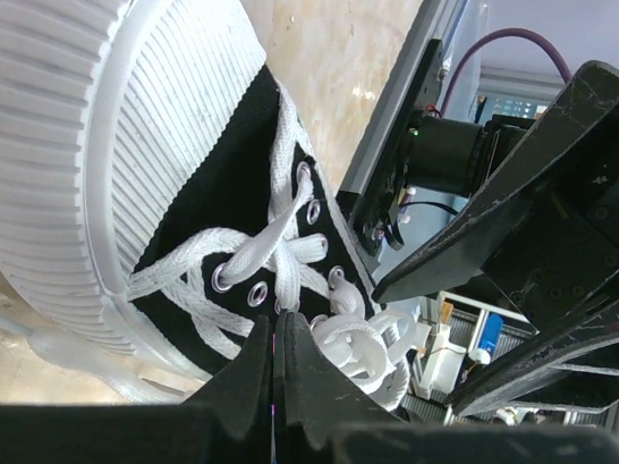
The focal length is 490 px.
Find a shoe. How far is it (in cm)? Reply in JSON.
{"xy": [155, 212], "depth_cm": 11.3}
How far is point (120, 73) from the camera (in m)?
0.09
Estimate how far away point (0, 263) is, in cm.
11.5
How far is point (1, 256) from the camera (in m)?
0.11
